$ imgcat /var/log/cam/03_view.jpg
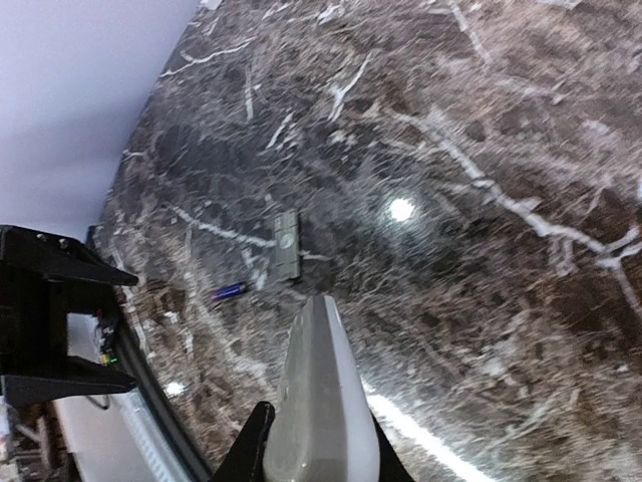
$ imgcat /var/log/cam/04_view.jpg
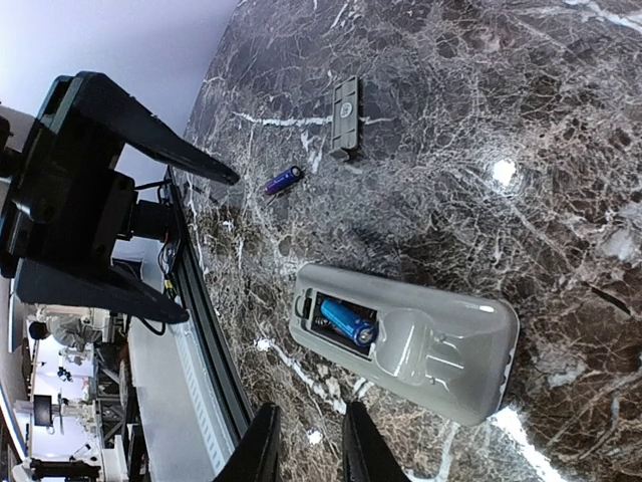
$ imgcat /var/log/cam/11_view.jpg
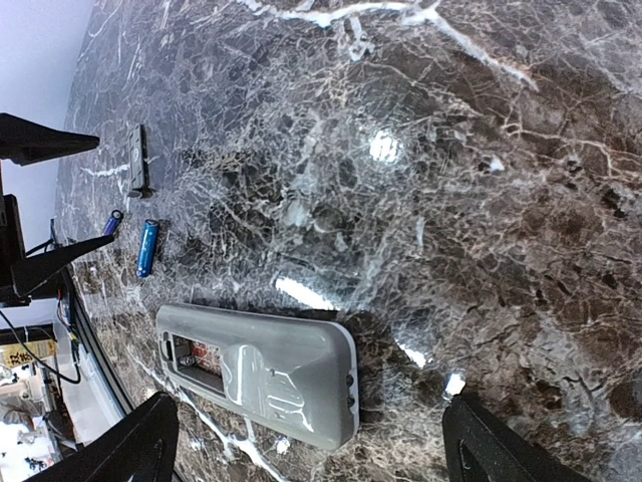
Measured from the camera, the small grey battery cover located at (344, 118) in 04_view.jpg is two hundred seventeen millimetres away.
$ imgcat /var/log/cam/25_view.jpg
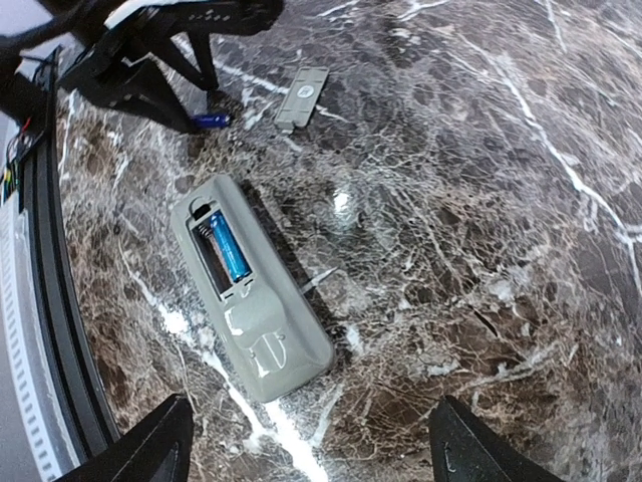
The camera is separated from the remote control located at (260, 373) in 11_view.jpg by one hundred twenty-two millimetres.
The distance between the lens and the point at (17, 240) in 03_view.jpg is one hundred thirty-six millimetres.
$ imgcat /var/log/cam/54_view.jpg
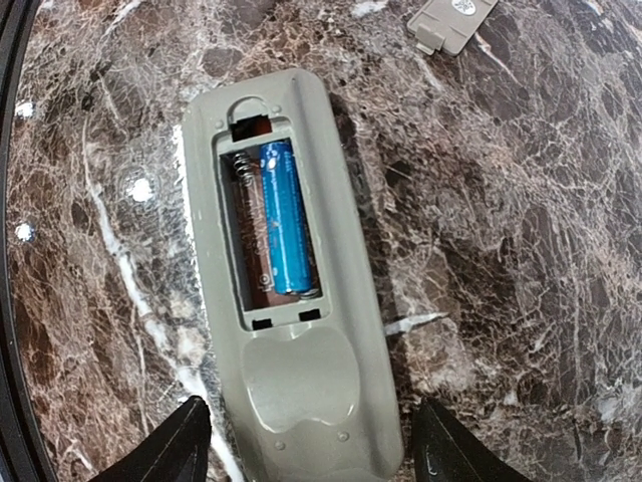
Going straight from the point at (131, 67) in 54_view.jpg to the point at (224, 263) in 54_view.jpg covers one hundred nine millimetres.
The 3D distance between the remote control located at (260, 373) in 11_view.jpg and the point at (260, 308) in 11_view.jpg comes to thirty-six millimetres.
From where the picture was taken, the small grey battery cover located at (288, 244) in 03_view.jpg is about two hundred seventy-six millimetres away.
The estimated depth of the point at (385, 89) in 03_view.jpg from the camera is two hundred forty-eight millimetres.
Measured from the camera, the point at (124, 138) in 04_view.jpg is one hundred twenty-one millimetres away.
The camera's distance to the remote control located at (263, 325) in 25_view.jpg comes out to one hundred fifty-nine millimetres.
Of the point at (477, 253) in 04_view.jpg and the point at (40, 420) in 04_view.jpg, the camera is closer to the point at (477, 253) in 04_view.jpg.
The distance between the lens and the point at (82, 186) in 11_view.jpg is three hundred eighty-eight millimetres.
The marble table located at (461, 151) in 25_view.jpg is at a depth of one hundred eighty-five millimetres.
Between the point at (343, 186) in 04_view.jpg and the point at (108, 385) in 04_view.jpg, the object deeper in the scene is the point at (108, 385) in 04_view.jpg.
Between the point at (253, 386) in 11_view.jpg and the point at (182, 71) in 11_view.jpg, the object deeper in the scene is the point at (182, 71) in 11_view.jpg.
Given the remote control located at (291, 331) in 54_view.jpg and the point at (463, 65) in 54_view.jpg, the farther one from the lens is the point at (463, 65) in 54_view.jpg.
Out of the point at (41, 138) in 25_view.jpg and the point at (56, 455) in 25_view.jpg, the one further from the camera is the point at (41, 138) in 25_view.jpg.
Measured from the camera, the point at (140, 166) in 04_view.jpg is six hundred seventy-two millimetres away.
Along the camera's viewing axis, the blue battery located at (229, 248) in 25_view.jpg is one hundred eighty millimetres out.
